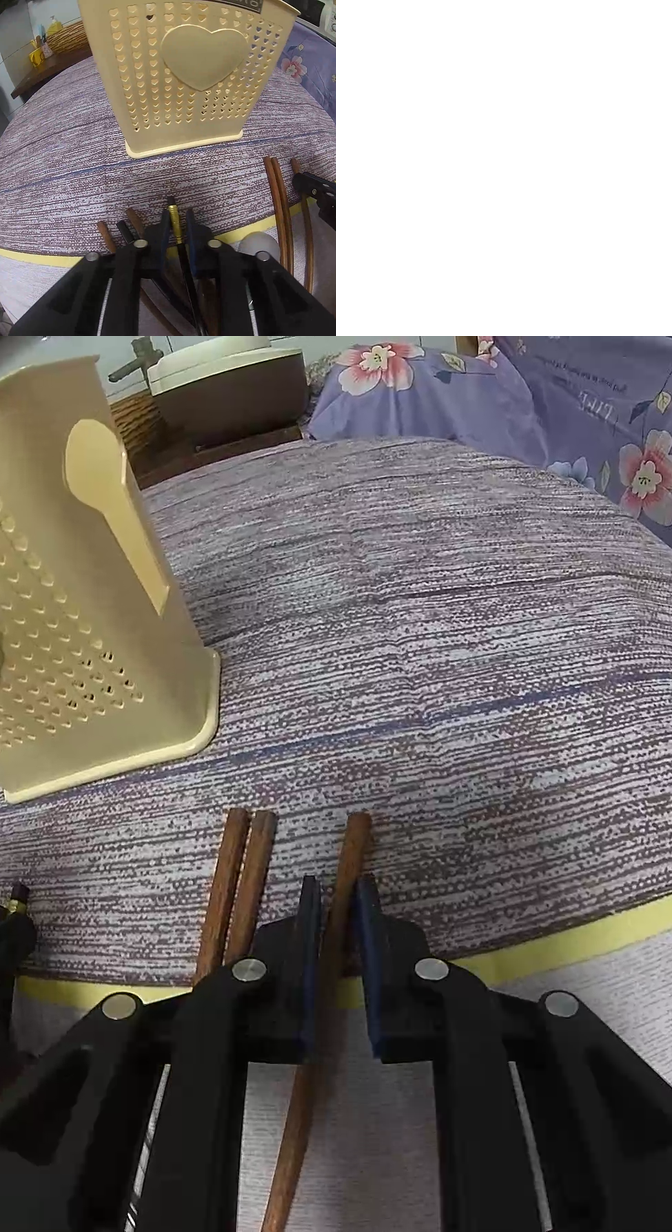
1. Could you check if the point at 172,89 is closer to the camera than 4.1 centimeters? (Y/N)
N
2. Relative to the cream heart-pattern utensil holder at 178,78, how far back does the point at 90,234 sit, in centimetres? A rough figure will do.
The gap is 3 centimeters.
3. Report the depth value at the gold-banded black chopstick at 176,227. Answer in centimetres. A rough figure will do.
11 centimeters, roughly.
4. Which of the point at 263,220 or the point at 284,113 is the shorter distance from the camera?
The point at 263,220, by the look of it.
